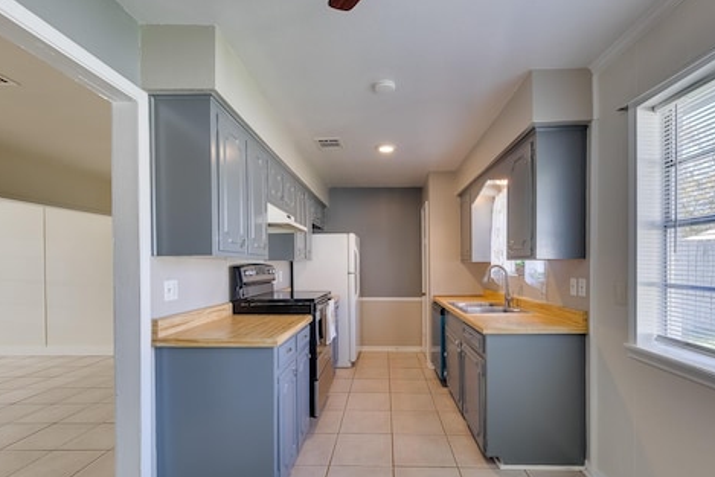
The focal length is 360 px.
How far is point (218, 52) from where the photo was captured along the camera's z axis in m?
1.97

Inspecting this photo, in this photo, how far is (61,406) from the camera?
333 cm

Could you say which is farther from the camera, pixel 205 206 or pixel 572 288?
pixel 572 288

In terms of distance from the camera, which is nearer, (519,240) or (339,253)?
(519,240)

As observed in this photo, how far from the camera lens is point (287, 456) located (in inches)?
78.7

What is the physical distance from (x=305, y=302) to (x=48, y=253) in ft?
15.2

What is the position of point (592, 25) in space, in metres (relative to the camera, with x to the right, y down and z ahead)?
(1.19, -1.06, 1.82)

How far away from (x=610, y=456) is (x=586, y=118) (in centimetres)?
199

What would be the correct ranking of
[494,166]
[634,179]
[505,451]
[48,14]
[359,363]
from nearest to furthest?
[48,14], [634,179], [505,451], [494,166], [359,363]

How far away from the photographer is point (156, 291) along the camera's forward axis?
1.95 meters

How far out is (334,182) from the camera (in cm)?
518

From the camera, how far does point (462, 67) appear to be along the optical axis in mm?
2215

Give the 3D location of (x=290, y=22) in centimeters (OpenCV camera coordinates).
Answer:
(-31, -103, 186)

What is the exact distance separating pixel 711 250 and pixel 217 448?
8.24 feet

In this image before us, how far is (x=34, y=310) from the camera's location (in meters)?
5.24

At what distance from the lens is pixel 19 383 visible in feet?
13.1

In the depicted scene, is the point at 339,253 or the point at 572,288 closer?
the point at 572,288

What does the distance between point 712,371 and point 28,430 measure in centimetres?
436

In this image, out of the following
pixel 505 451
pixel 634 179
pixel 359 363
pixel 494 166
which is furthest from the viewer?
pixel 359 363

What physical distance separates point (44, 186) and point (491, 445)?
493 cm

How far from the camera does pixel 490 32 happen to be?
6.20 ft

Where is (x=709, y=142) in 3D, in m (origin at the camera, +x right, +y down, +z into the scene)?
(1.50, -0.40, 1.45)

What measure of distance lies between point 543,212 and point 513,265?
130 cm
